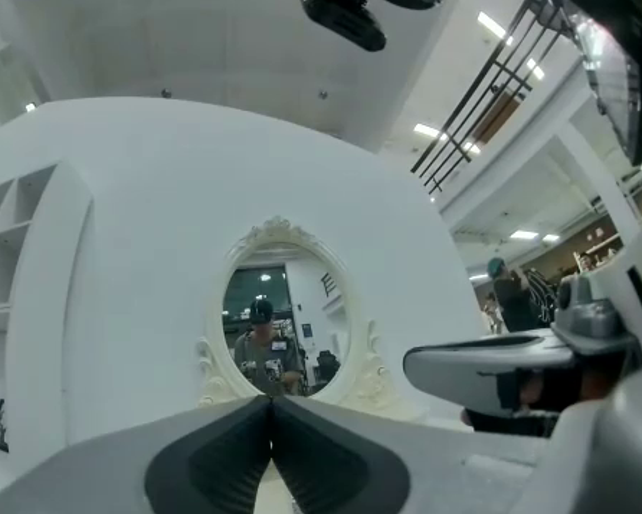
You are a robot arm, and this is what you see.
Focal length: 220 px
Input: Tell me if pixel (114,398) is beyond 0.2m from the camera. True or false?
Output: true
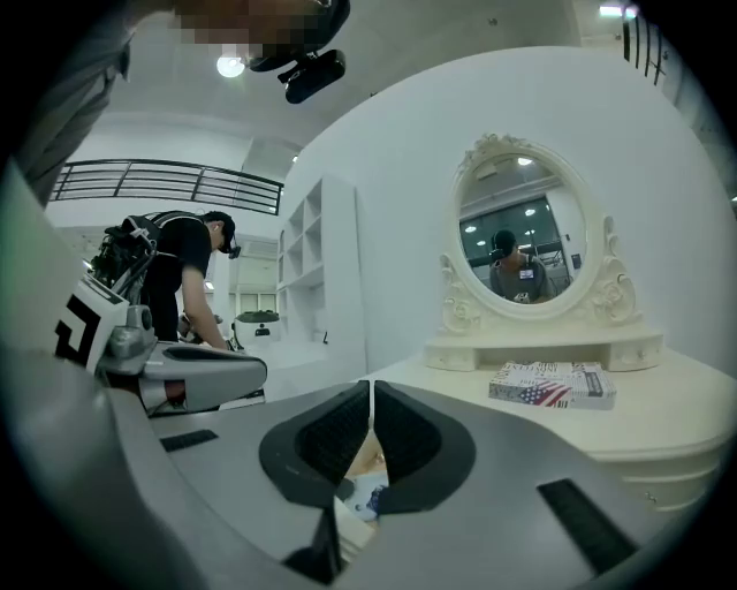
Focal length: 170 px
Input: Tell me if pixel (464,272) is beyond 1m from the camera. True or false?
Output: false
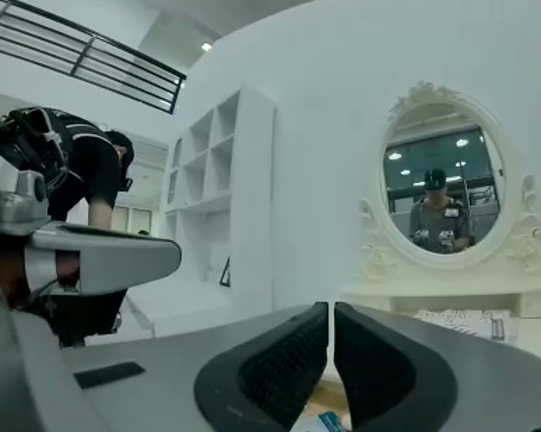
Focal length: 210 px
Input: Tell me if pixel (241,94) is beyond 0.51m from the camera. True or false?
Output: true
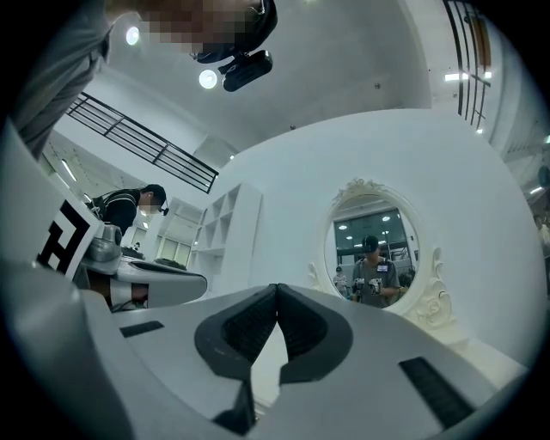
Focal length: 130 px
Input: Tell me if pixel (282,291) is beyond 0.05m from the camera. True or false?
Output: true
